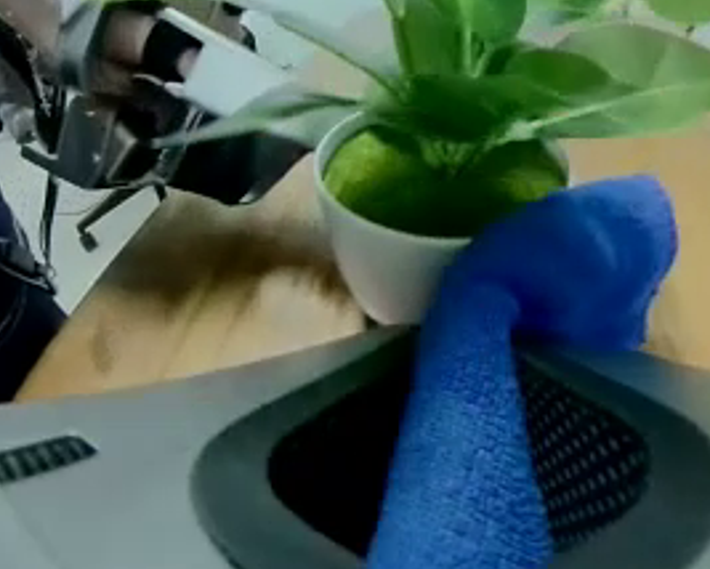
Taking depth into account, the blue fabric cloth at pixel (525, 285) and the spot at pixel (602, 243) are 2.6 centimetres apart.
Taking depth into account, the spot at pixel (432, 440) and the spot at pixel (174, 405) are 5.0 centimetres apart.
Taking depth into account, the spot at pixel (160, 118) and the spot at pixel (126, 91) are 2.4 centimetres apart.
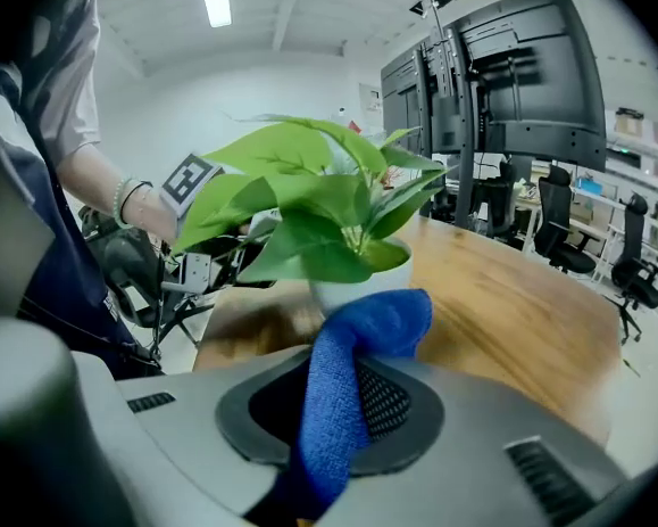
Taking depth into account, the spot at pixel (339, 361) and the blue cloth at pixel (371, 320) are 3.4 centimetres apart.
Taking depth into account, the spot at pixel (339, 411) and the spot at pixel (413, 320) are 7.7 centimetres apart.
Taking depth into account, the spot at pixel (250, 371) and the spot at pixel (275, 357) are 1.8 centimetres apart.
